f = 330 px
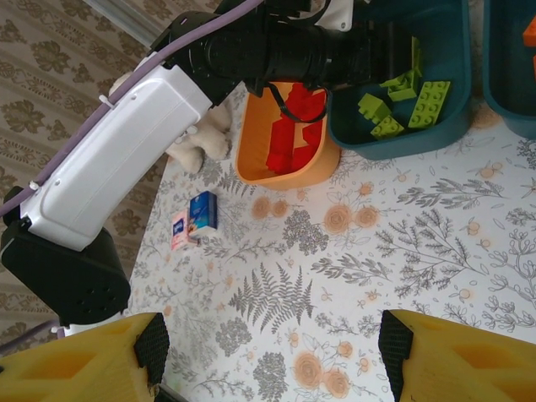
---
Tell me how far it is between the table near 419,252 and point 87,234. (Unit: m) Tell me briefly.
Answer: The table near 419,252 and point 87,234 sit about 0.337 m from each other.
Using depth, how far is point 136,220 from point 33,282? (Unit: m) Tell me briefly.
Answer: The 3D distance between point 136,220 and point 33,282 comes to 0.571 m.
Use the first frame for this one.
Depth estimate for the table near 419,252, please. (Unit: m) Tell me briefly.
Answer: From where the picture was taken, the table near 419,252 is about 0.363 m away.
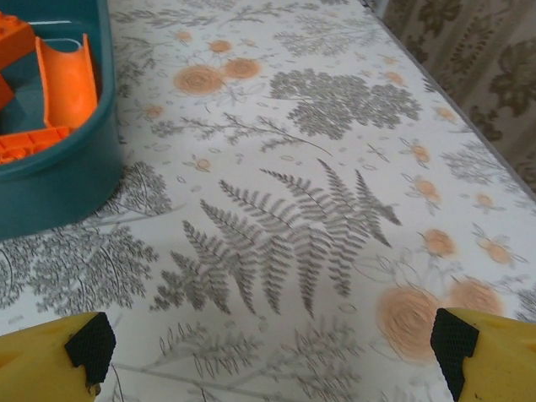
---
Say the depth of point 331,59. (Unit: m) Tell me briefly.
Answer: Seen from the camera, point 331,59 lies at a depth of 0.315 m.
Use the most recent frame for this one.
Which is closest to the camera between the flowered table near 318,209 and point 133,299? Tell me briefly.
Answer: Of the flowered table near 318,209 and point 133,299, the lower depth value goes to point 133,299.
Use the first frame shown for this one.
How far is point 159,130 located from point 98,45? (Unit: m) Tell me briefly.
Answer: The 3D distance between point 159,130 and point 98,45 comes to 0.635 m.
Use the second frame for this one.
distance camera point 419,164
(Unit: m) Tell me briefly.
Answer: Along the camera's viewing axis, point 419,164 is 0.245 m out.
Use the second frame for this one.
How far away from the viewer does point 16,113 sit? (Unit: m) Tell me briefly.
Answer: The camera sees point 16,113 at a depth of 0.231 m.
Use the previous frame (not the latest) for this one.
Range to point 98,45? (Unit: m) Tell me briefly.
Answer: The distance from the camera to point 98,45 is 0.753 m.
